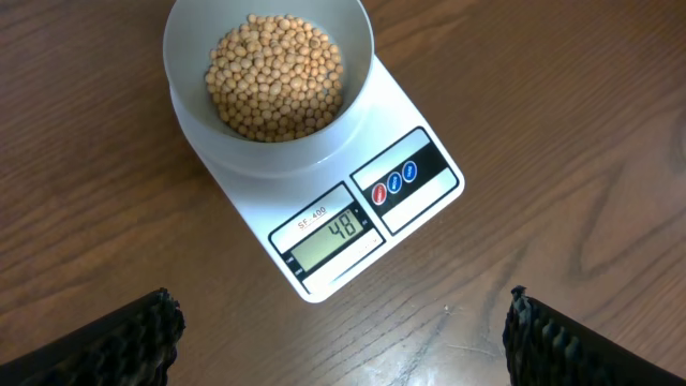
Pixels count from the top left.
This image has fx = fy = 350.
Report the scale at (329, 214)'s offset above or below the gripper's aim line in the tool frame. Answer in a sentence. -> The up/down move of the end effector in its own frame that lines it up with the scale at (329, 214) is 5.1 centimetres down.
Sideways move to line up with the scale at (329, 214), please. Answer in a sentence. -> Relative to the jaws, the side-to-side position of the scale at (329, 214) is 1.1 centimetres left.
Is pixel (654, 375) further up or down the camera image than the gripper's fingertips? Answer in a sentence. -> Pixel (654, 375) is further down in the camera image.
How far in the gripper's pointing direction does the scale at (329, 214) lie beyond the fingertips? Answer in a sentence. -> The gripper's remaining advance to be level with the scale at (329, 214) is 14.7 centimetres.
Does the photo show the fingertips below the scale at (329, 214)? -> Yes.
